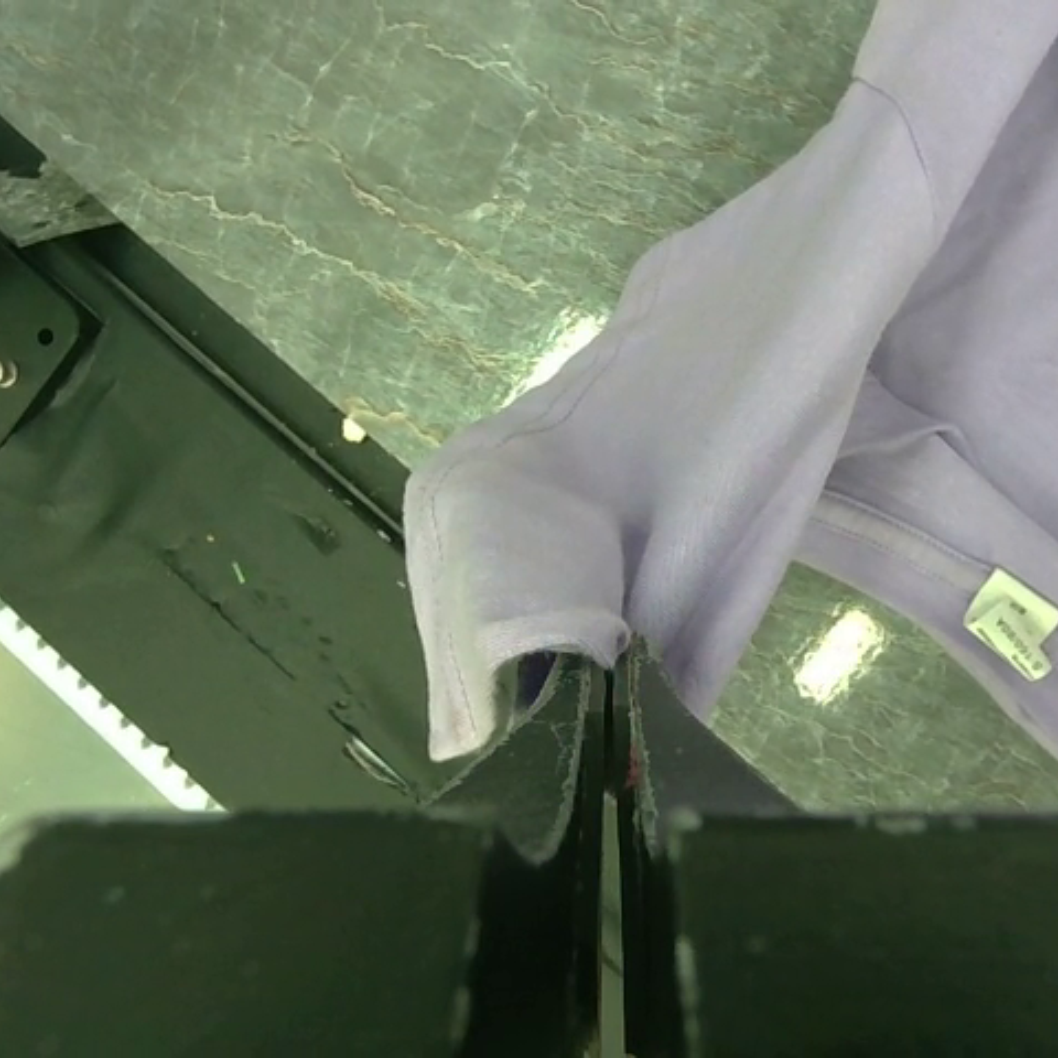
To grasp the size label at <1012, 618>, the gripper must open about 2.5 cm.
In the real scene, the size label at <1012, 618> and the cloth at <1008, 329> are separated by 9.1 cm, point to point.
